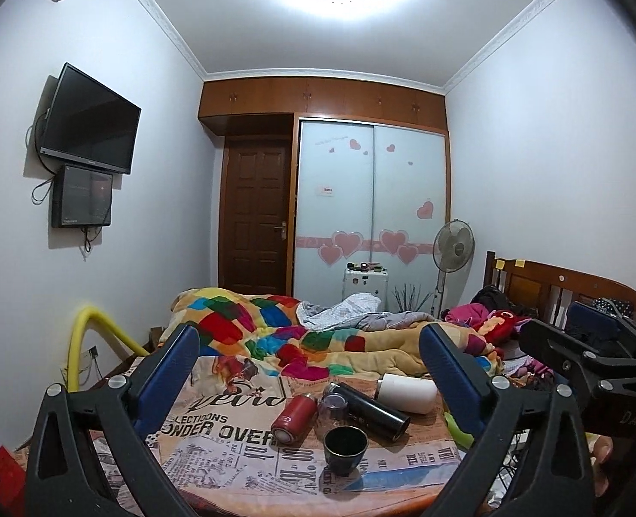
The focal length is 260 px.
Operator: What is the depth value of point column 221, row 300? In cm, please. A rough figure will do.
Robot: 112 centimeters
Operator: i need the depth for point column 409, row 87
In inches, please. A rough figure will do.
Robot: 87 inches
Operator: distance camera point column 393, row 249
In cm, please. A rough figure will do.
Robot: 243 centimeters
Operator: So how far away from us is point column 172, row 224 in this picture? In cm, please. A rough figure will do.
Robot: 204 centimeters
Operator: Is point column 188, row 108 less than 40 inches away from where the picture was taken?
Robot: no
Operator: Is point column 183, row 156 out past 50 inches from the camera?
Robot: yes
